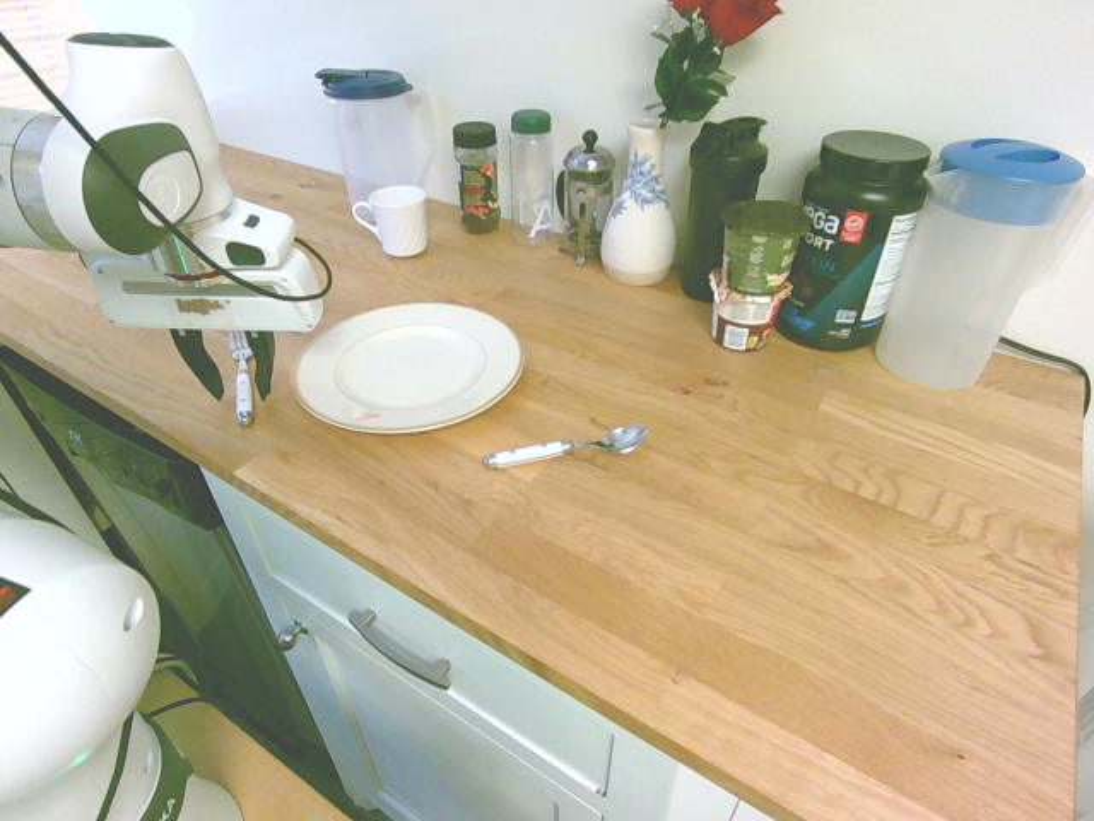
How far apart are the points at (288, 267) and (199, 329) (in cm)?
14.2
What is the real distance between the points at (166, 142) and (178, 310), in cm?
20.3
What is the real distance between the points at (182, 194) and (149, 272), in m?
0.15
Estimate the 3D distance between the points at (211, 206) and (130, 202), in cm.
11.5
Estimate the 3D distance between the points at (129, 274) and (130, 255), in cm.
1.8
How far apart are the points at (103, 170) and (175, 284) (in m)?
0.19
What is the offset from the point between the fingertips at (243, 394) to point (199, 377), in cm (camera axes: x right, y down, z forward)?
-3.2, -1.7, -3.0
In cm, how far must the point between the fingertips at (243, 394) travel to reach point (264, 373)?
5.2
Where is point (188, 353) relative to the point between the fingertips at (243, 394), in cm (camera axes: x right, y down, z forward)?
-3.2, -4.0, -5.1
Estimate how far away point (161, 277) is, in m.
0.62
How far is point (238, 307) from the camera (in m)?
0.64
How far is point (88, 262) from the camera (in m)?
0.62
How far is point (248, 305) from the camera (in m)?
0.63
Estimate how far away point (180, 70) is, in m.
0.51
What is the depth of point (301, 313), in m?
0.64
